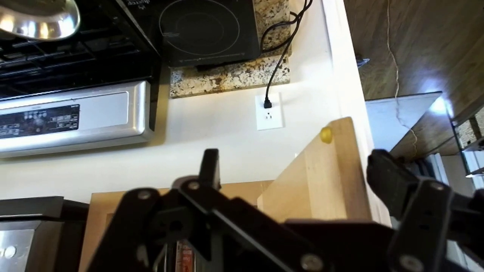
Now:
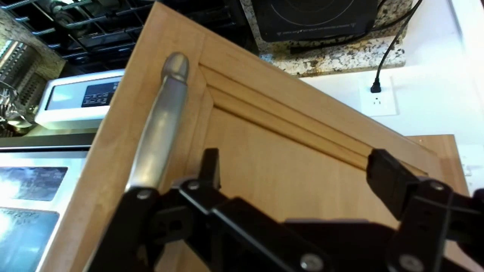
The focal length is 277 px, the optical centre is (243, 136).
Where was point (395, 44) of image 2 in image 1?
[282, 63]
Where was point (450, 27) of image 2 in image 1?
[324, 46]
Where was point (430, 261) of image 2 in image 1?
on the gripper
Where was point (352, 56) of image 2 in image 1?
[249, 74]
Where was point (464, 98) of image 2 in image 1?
[330, 111]
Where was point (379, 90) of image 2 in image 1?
[269, 105]
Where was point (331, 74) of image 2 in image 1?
[233, 91]
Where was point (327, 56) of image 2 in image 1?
[229, 74]
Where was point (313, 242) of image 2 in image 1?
on the gripper
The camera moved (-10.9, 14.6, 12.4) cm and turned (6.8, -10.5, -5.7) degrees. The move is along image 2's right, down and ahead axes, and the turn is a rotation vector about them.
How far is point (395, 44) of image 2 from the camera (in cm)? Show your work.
In image 1: (282, 63)
Lens distortion: small
Corrected for the turn = (282, 63) rotated by (-6.8, 10.5, 5.7) degrees = (340, 102)
Shift in y = 102 - 44 = 58 px
Pixels from centre = 102 - 136 = -34 px
Depth = (focal length · move down - pixels from centre · move ahead) / shift = (277 · 14.6 - (-34) · 12.4) / 58 = (4044.2 - (-421.6)) / 58 = 4465.8 / 58 = 77.0 cm
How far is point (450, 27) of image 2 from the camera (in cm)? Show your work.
In image 1: (324, 46)
Lens distortion: small
Corrected for the turn = (324, 46) rotated by (-6.8, 10.5, 5.7) degrees = (387, 87)
Shift in x = 387 - 450 = -63 px
Pixels from centre = 387 - 243 = 144 px
Depth = (focal length · move right - pixels from centre · move ahead) / shift = (277 · (-10.9) - 144 · 12.4) / (-63) = (-3019.3 - 1785.6) / (-63) = -4804.9 / (-63) = 76.3 cm
